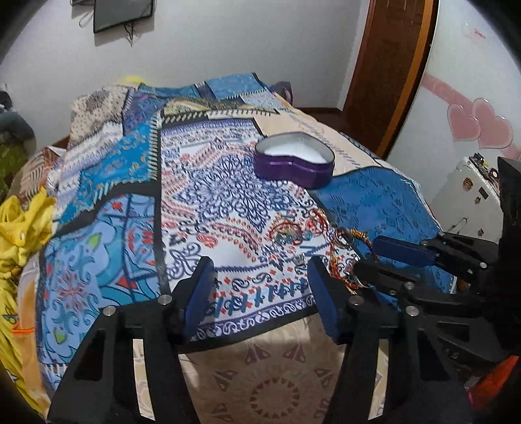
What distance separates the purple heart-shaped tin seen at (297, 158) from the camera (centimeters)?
roughly 22.0 cm
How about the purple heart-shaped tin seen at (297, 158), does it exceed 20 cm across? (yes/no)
no
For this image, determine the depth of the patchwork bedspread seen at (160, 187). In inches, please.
roughly 8.1 in
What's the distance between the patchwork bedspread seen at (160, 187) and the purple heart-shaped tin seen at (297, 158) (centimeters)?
roughly 16.0 cm
